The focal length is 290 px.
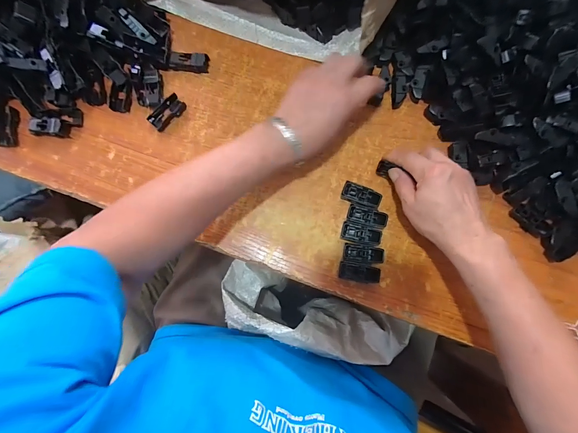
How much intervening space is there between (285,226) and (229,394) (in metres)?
0.200

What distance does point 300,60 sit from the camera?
41.1cm

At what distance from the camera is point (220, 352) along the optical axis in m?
0.292

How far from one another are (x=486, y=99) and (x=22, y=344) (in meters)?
0.489

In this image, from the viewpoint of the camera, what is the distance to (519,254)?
37.4 cm

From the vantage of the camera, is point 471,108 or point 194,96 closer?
point 471,108

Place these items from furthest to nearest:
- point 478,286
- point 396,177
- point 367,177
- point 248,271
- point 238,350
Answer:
point 248,271, point 367,177, point 396,177, point 238,350, point 478,286

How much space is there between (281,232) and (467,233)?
0.693ft

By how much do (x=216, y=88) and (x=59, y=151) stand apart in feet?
0.773

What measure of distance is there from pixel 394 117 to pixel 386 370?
36.0 centimetres

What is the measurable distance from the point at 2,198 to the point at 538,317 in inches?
33.49

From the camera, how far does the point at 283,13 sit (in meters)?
0.404

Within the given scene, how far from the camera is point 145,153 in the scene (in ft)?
1.308

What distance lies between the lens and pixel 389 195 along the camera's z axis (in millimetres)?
381

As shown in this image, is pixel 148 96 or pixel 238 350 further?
pixel 148 96

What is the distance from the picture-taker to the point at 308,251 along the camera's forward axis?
1.234 ft

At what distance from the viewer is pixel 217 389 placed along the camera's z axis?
0.244 metres

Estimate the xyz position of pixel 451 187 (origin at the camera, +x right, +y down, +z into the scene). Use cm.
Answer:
(16.7, -2.9, 29.3)

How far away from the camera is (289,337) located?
1.268ft

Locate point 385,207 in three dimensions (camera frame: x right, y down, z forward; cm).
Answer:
(12.7, -1.1, 37.7)

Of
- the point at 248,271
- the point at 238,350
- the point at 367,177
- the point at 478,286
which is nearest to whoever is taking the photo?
the point at 478,286

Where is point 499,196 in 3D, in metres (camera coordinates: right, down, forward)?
(0.276, -0.026, 0.375)

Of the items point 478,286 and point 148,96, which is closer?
point 478,286
